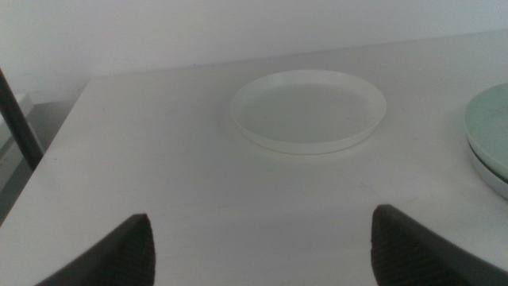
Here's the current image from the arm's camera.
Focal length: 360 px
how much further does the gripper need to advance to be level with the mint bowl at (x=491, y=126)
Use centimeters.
26.5cm.
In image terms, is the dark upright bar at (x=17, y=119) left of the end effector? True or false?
True.
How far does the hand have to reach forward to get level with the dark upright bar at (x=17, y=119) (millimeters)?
288mm.
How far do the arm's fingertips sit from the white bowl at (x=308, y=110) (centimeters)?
34.7cm.
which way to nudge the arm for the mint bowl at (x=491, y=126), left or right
Right.
